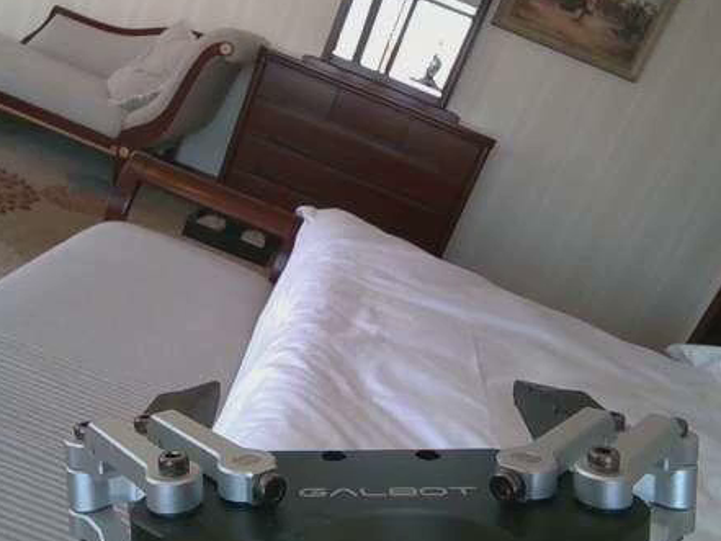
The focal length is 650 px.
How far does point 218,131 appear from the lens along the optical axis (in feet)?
11.255

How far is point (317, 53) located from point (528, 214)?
143.6 cm

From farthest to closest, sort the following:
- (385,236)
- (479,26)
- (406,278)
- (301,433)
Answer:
(479,26) → (385,236) → (406,278) → (301,433)

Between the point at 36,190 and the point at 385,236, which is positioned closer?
the point at 385,236

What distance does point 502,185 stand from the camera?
3.523 metres

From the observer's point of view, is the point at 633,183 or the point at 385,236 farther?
the point at 633,183

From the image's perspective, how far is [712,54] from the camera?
129.15 inches

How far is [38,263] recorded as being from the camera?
3.877 feet

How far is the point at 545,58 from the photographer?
3.318m

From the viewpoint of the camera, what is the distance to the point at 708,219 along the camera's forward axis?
3.532 metres

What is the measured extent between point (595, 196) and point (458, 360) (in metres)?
2.759

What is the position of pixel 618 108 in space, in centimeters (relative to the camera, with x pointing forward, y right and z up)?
(337.9, 134.6, 84.5)

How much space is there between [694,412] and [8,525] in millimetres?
1207

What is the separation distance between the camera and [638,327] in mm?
3724

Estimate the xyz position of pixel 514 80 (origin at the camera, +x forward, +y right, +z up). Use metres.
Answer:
(3.360, 0.801, 0.990)

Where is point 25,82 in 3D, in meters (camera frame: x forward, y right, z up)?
(2.735, -1.473, 0.827)

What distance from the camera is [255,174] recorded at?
3.081 m

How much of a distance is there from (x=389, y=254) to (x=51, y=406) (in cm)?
80.0

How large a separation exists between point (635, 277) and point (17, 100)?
10.721 ft

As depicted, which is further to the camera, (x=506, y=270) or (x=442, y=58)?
(x=506, y=270)

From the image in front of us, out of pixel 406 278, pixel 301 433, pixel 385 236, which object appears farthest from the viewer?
pixel 385 236

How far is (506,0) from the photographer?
10.601 feet

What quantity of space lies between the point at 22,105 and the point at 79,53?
0.638 meters
